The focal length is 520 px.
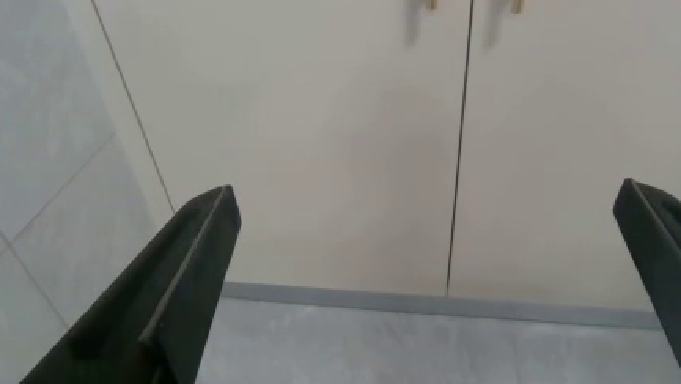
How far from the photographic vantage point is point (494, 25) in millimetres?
502

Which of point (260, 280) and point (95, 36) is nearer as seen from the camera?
point (95, 36)

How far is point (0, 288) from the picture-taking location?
1.697 feet

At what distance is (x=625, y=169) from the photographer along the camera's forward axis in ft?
1.889

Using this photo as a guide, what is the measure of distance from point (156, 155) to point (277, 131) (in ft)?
0.558

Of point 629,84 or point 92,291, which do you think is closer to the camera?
point 629,84

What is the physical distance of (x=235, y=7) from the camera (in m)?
0.541

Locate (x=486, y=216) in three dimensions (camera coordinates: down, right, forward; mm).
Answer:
(32, 192, 655)

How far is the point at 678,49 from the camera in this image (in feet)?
1.575

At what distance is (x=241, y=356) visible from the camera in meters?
0.838

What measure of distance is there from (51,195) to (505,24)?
0.506m

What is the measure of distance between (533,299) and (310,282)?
34.4 cm

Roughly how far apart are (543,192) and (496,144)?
3.77 inches

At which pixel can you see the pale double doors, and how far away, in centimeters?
(346,107), 59.1 centimeters

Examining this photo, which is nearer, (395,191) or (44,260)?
(44,260)

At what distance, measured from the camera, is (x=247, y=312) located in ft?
2.971

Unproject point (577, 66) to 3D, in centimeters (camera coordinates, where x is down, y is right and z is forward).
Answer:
(-12.9, 24.5, 51.1)

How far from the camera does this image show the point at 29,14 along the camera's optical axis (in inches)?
21.09
